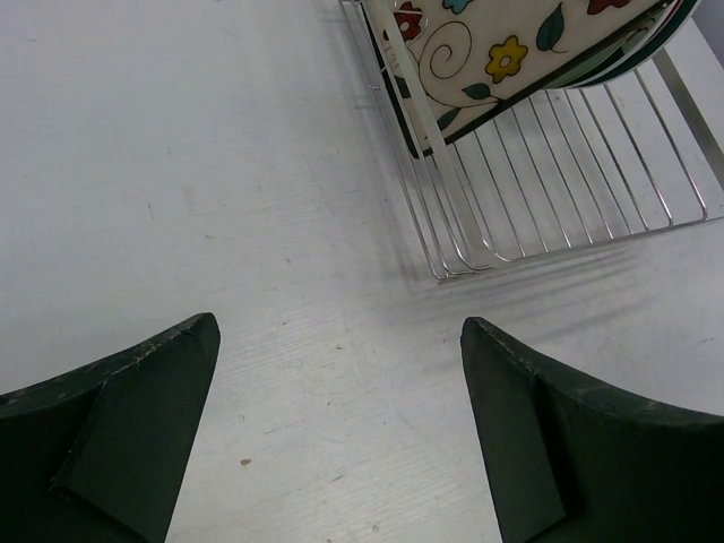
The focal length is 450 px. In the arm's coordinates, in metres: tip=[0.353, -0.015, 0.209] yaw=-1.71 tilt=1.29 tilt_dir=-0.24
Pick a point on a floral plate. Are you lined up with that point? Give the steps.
Floral plate: pixel (481, 53)
Spot straight below the gripper: (260, 394)
Error right in the image ≈ 0.139 m
Error up in the image ≈ 0.259 m
Image right, in the arm's axes = (cos(yaw), sin(yaw)) = (cos(-1.71), sin(-1.71)) = (-0.139, -0.990)
Image up, in the arm's axes = (-sin(yaw), cos(yaw)) = (0.990, -0.139)
Move = error right × image right + error up × image up = 0.139 × (-0.139, -0.990) + 0.259 × (0.990, -0.139) = (0.237, -0.174) m
Goal = tip + move = (0.353, -0.015) + (0.237, -0.174) = (0.590, -0.189) m
Length of the move = √(0.237² + (-0.174)²) = 0.294 m
Lined up (within 0.02 m)? 0.294 ≥ 0.02, so no
